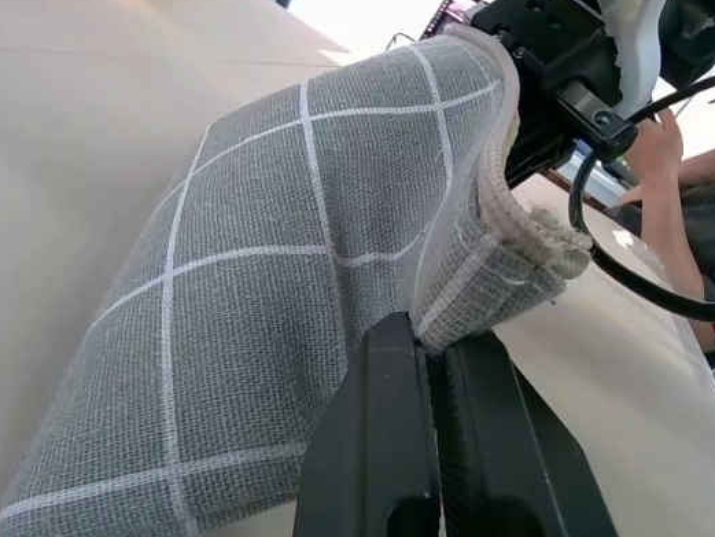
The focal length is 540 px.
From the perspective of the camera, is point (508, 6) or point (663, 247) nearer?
point (508, 6)

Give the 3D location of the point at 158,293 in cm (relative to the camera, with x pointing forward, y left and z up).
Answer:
(11.3, 4.1, -0.5)

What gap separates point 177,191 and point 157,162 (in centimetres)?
7.7

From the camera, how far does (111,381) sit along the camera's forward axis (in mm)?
101

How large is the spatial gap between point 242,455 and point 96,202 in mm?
118

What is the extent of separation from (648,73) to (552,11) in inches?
1.54

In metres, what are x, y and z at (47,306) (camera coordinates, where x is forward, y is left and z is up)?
(0.127, 0.072, -0.009)

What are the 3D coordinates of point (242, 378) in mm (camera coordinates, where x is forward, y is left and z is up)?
(97, 20, -20)

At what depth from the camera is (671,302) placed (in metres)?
0.160

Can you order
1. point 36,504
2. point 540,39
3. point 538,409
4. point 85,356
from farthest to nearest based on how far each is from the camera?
point 540,39
point 85,356
point 36,504
point 538,409

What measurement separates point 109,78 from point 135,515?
0.227 meters

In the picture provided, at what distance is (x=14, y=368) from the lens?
110 millimetres

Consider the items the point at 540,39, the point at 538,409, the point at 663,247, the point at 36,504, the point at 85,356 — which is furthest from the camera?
the point at 663,247

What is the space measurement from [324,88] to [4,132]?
114 mm

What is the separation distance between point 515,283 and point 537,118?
0.429 feet

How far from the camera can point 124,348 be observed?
0.347ft

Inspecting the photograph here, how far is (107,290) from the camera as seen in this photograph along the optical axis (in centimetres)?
14.1

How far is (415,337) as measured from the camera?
80 mm

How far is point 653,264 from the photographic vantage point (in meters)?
0.601

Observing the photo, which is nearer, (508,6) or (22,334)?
(22,334)

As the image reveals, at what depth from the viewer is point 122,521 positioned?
0.289ft

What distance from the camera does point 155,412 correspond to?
9.4cm

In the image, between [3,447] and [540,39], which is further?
[540,39]
